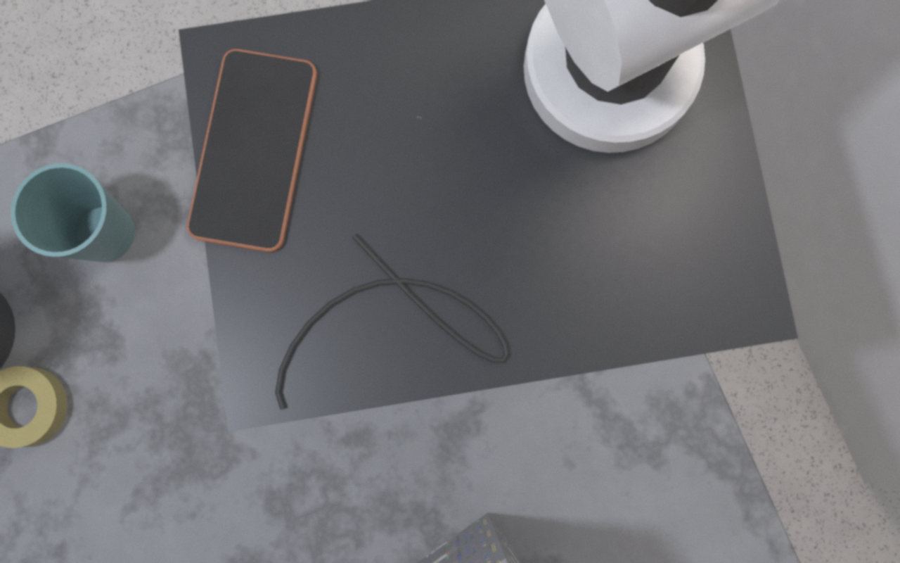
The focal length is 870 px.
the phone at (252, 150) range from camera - 68.7 centimetres
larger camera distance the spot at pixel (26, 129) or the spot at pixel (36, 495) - The spot at pixel (26, 129)
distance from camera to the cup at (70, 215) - 66.8 centimetres
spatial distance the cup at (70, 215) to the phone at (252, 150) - 14.6 centimetres
